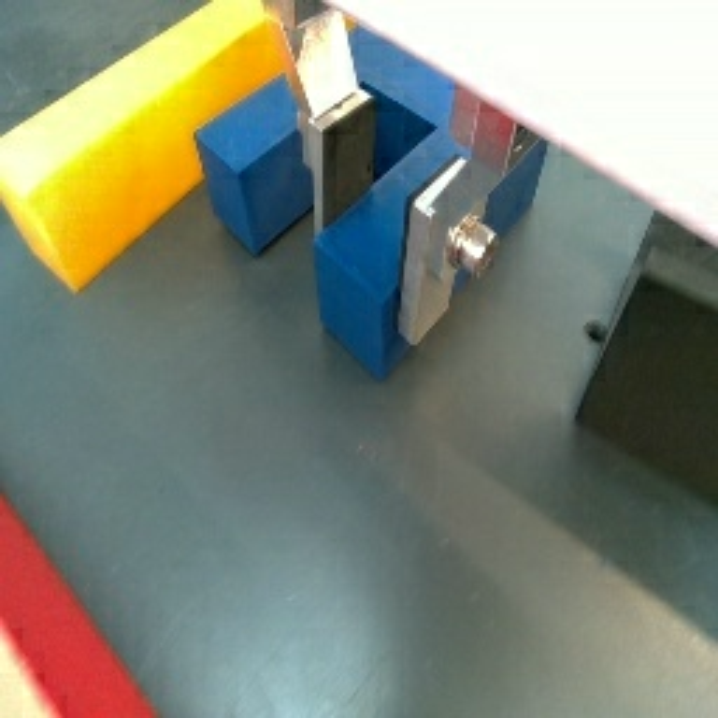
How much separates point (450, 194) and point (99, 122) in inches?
5.61

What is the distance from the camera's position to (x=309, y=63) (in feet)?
0.43

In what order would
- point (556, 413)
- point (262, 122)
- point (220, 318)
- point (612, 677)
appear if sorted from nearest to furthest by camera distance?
1. point (612, 677)
2. point (556, 413)
3. point (220, 318)
4. point (262, 122)

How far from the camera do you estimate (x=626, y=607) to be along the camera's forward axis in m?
0.11

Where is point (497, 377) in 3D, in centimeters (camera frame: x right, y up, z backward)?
(5.0, -0.4, -14.9)

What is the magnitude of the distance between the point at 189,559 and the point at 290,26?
116 millimetres

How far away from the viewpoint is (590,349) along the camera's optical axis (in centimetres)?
15.2

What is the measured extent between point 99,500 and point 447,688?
0.359 ft

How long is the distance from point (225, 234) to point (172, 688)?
134mm

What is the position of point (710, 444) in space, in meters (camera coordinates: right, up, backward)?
(0.094, -0.016, -0.113)

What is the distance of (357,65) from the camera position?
0.21 m

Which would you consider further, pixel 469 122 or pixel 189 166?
pixel 189 166

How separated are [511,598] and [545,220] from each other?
12.3 centimetres

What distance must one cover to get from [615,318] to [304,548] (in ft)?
0.34

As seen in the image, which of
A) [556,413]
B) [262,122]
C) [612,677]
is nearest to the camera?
[612,677]

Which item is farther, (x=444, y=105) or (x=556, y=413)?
(x=444, y=105)

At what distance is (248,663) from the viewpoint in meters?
0.11

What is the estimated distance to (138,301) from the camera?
17.7 cm

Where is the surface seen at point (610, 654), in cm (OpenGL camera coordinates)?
(6.4, -5.4, -10.7)

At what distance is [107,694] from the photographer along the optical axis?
8.8 centimetres

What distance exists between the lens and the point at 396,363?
0.15 meters

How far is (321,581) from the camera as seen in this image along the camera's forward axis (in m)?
0.12

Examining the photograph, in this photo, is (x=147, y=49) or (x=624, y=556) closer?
(x=624, y=556)
